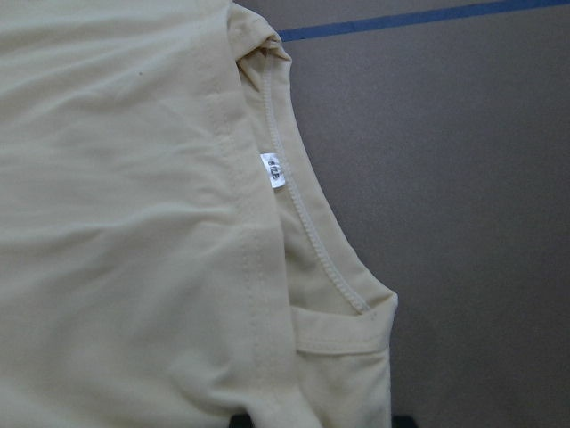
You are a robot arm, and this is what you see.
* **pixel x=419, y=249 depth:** 19.0 cm
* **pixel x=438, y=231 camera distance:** 19.4 cm
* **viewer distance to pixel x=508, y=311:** 17.6 cm
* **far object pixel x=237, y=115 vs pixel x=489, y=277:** pixel x=237, y=115
